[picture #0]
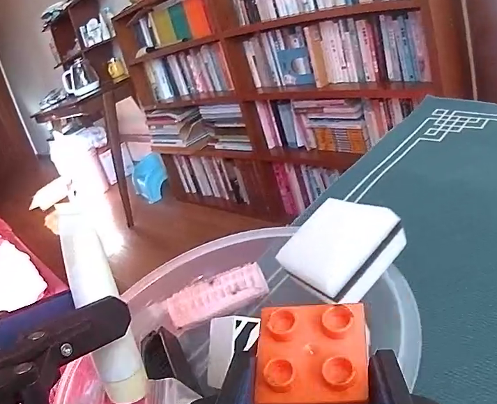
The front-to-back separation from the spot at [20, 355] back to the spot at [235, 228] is 1.81 m.
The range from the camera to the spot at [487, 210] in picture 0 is 0.29 m.
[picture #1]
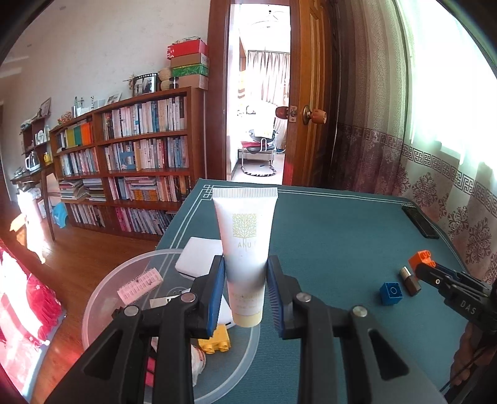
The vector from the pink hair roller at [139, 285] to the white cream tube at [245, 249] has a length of 0.20 m.
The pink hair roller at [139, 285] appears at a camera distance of 0.22 m.
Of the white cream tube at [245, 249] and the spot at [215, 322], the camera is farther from the white cream tube at [245, 249].
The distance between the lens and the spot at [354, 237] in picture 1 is 0.36 m.
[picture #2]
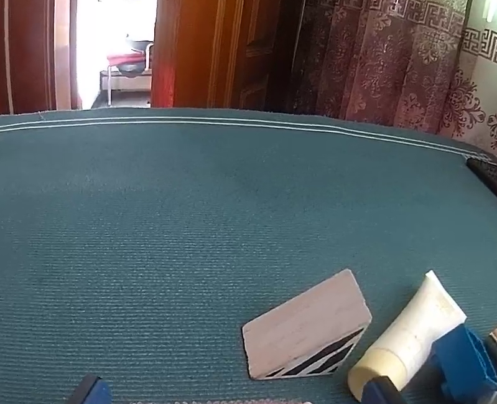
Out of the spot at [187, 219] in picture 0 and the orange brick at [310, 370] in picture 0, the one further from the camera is the spot at [187, 219] in picture 0.
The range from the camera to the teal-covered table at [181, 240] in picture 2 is 0.23 m.
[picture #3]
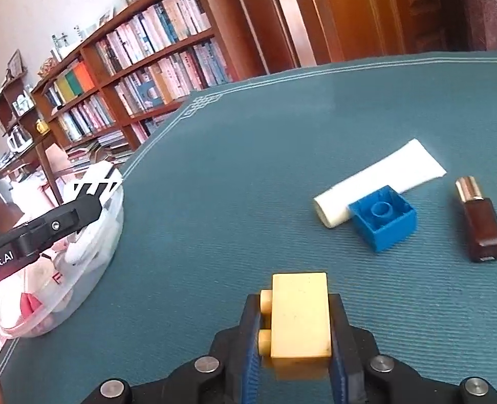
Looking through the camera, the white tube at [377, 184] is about 0.20 m away.
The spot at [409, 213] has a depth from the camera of 0.17 m.
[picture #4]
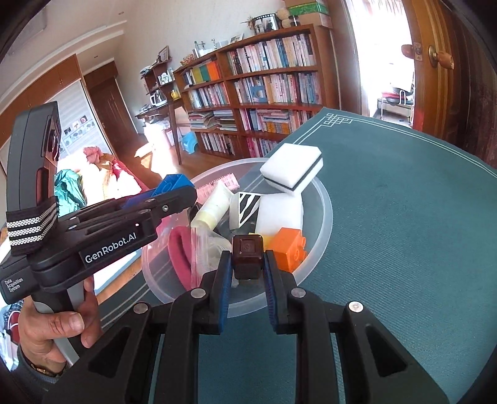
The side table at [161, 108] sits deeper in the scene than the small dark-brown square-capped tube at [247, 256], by 1.72 m.
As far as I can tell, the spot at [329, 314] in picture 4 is 0.07 m from the camera.
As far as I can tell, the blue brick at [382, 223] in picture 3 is 0.18 m from the camera.
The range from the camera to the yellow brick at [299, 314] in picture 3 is 0.10 m.
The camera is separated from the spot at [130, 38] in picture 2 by 2.47 m.
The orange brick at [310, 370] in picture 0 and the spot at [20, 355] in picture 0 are 0.10 m apart.
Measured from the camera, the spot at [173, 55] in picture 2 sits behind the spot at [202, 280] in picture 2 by 0.29 m.
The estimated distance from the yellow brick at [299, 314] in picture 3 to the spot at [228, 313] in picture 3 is 0.11 m.
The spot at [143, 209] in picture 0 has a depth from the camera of 2.46 m.
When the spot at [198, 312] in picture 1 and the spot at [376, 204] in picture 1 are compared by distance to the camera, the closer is the spot at [198, 312] in picture 1.
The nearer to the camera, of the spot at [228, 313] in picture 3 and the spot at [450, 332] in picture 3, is the spot at [450, 332] in picture 3.
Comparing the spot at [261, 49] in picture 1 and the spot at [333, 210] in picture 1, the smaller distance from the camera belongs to the spot at [333, 210] in picture 1.
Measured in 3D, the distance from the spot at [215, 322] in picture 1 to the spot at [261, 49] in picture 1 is 5.11 m.
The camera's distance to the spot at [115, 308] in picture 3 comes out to 0.24 m.
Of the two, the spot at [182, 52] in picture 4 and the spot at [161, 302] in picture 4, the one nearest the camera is the spot at [161, 302] in picture 4.
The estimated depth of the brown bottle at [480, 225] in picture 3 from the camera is 0.14 m.
